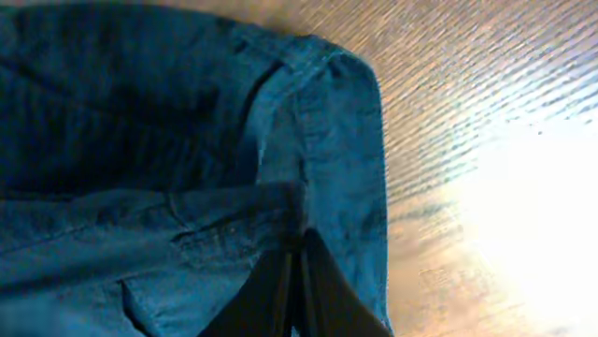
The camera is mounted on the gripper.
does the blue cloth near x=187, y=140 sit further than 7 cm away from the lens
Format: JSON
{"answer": true}
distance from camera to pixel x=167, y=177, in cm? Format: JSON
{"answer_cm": 17.9}
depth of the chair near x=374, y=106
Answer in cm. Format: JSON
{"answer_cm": null}
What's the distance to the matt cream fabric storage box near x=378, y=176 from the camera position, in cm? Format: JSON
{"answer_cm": null}
